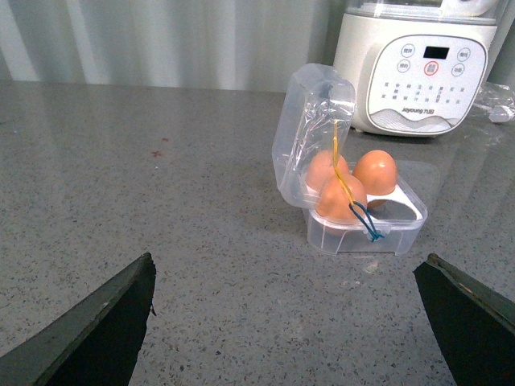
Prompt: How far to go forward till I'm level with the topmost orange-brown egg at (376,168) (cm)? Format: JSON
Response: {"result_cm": 18.5}

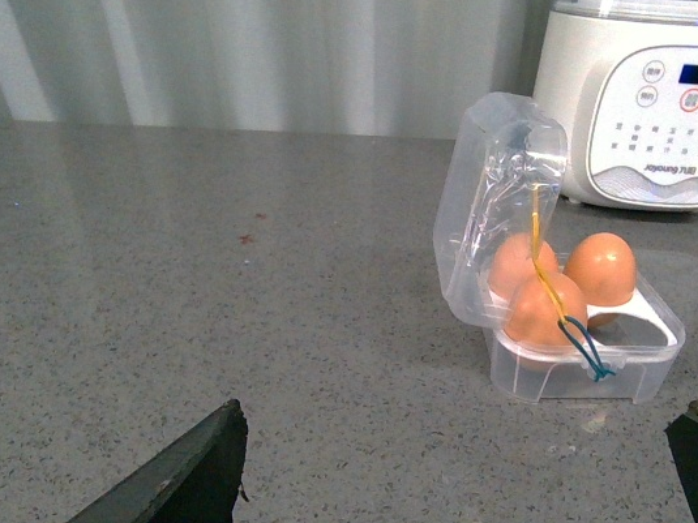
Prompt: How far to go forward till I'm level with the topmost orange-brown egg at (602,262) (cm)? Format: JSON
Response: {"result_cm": 18.5}

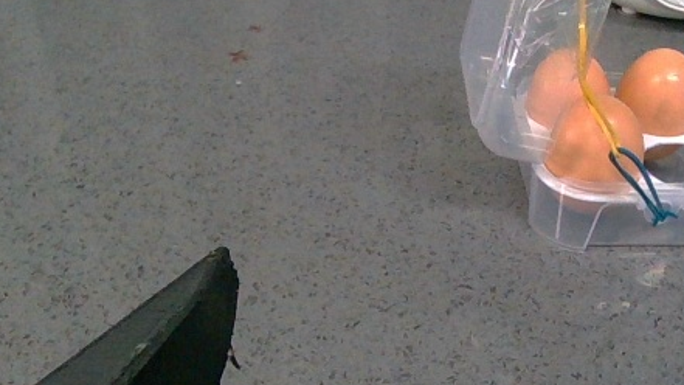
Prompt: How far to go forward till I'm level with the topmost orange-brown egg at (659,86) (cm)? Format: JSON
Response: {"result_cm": 18.5}

